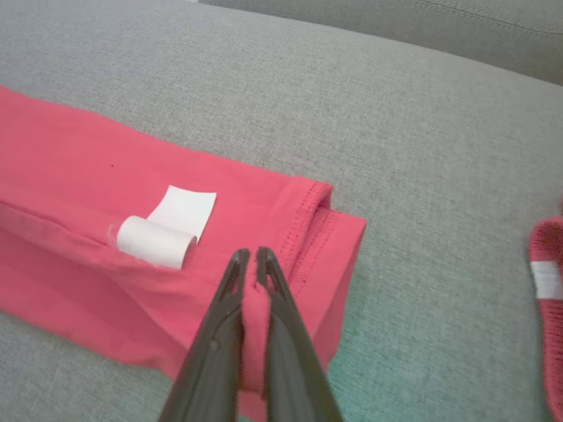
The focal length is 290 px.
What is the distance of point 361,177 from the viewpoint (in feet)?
0.596

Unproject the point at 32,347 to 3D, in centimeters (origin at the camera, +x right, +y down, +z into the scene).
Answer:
(-12.6, 6.9, 12.6)

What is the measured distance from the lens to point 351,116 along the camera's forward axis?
0.689 feet

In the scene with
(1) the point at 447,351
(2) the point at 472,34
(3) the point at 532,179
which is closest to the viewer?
(1) the point at 447,351

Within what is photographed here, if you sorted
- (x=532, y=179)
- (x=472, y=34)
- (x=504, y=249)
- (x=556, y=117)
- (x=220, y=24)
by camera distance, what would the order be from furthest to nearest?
(x=472, y=34) → (x=220, y=24) → (x=556, y=117) → (x=532, y=179) → (x=504, y=249)

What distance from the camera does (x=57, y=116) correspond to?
0.177m

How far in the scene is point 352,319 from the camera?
141mm

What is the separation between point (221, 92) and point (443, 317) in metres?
0.198

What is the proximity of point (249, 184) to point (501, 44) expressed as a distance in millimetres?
419

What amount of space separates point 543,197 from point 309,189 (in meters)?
0.156

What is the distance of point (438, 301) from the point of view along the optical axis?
0.487ft

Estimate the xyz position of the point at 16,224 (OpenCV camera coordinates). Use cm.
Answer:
(-12.1, 0.5, 11.8)

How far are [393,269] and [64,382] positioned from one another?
0.173m

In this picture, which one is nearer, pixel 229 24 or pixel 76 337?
pixel 76 337

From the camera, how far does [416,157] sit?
0.194m

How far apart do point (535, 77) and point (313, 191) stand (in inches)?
17.48

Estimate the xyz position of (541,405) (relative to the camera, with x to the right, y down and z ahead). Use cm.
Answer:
(11.8, 8.8, 13.0)

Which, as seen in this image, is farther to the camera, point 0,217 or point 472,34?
point 472,34

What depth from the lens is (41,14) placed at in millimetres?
279

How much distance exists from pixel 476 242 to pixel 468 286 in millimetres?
27

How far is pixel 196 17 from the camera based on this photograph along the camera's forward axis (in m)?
0.288

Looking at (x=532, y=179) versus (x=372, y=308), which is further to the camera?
(x=532, y=179)

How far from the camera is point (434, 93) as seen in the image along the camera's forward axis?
0.235 metres
